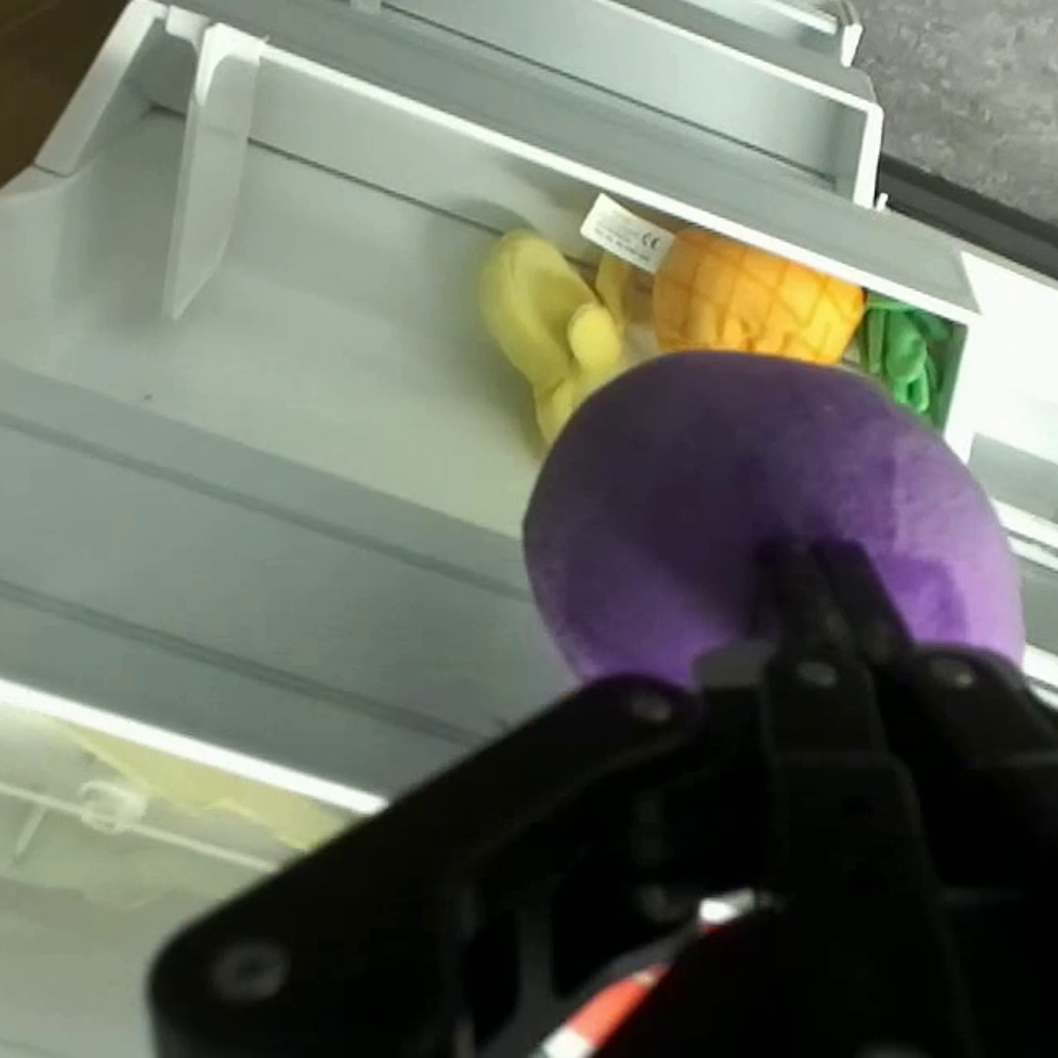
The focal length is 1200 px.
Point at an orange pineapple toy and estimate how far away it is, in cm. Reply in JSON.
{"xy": [750, 302], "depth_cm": 54.2}
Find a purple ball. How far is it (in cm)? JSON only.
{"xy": [736, 449], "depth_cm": 17.4}
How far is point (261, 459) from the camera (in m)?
0.296
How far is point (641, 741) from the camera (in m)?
0.115
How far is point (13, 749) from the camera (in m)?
0.312
